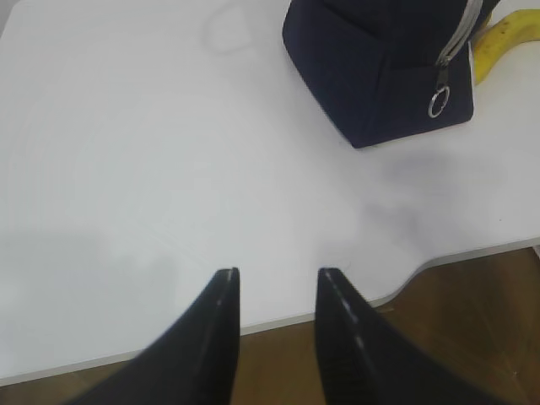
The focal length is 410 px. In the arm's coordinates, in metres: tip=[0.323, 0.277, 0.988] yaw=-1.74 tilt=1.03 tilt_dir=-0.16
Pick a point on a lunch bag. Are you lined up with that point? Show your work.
Lunch bag: at (380, 68)
Where the gripper would land if it went straight down: below the picture
Gap right in the picture ≈ 0.092 m
Gap up in the picture ≈ 0.268 m
Picture right, in the arm's axes = (cos(yaw), sin(yaw)) = (cos(-1.74), sin(-1.74)) = (-0.168, -0.986)
Picture up, in the arm's axes = (-sin(yaw), cos(yaw)) = (0.986, -0.168)
Move = gap right × picture right + gap up × picture up = 0.092 × (-0.168, -0.986) + 0.268 × (0.986, -0.168) = (0.249, -0.136) m
Target = tip + move = (0.323, 0.277) + (0.249, -0.136) = (0.572, 0.141) m
Length of the move = √(0.249² + (-0.136)²) = 0.284 m
Lined up (within 0.02 m)? 0.284 ≥ 0.02, so no
